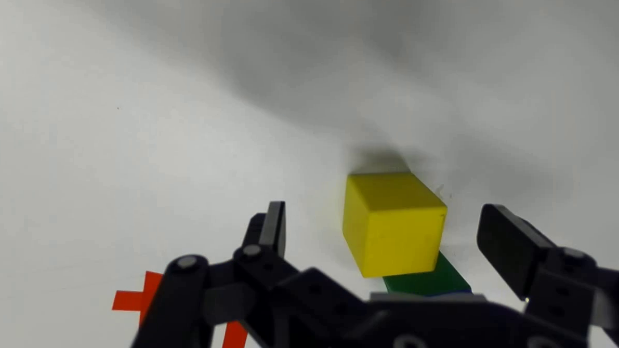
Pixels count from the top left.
the depth at the yellow cube at column 404, row 239?

21.7 centimeters.

Which is further off, the point at column 558, row 263 or the point at column 464, row 7?

The point at column 464, row 7.

Which lies at the greater depth: the point at column 346, row 147 or the point at column 92, row 96?

The point at column 346, row 147.

Pick the farther one: the point at column 332, row 11 or the point at column 380, row 323.

The point at column 332, row 11.

